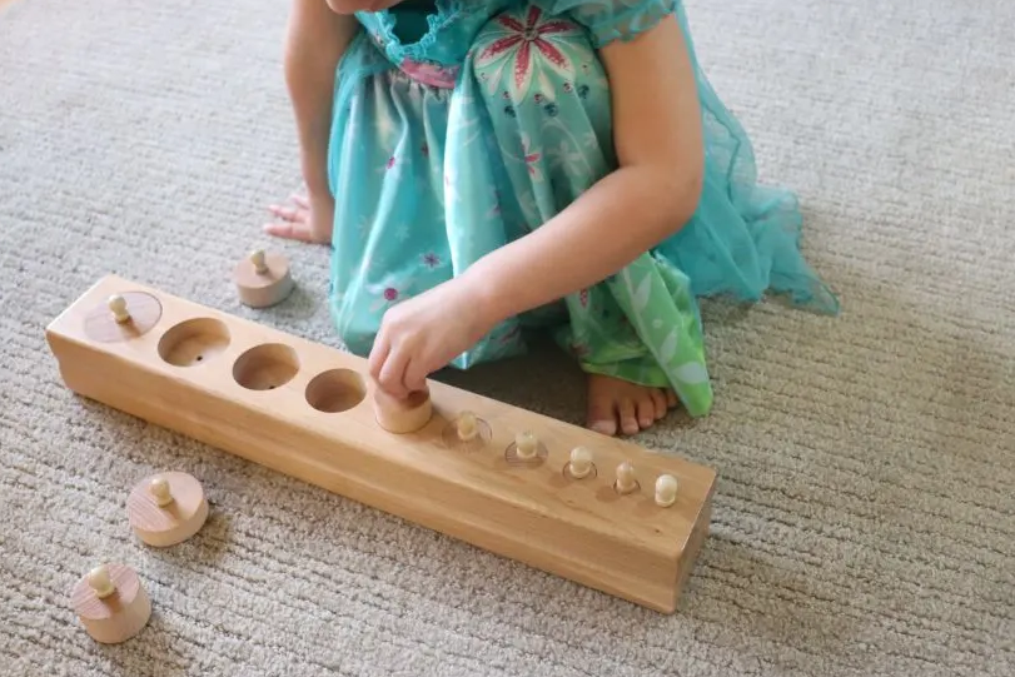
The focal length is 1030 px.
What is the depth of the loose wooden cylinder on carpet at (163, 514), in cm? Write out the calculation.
Endpoints: (126, 507), (209, 507)
Real span ≈ 6.2 cm
Span in the image = 209 − 126 = 83 px
Distance from the camera = focal length × real span / span in the image = 1030 × 6.2 / 83 = 76.9 cm
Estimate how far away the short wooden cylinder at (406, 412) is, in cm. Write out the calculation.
Endpoints: (374, 411), (432, 411)
Real span ≈ 4.2 cm
Span in the image = 432 − 374 = 58 px
Distance from the camera = focal length × real span / span in the image = 1030 × 4.2 / 58 = 74.6 cm
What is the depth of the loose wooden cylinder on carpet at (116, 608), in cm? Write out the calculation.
Endpoints: (95, 567), (131, 638)
Real span ≈ 5.4 cm
Span in the image = √((131 − 95)² + (638 − 567)²) = 80 px
Distance from the camera = focal length × real span / span in the image = 1030 × 5.4 / 80 = 69.5 cm
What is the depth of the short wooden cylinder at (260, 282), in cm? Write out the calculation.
Endpoints: (234, 280), (293, 280)
Real span ≈ 5.5 cm
Span in the image = 293 − 234 = 59 px
Distance from the camera = focal length × real span / span in the image = 1030 × 5.5 / 59 = 96.0 cm
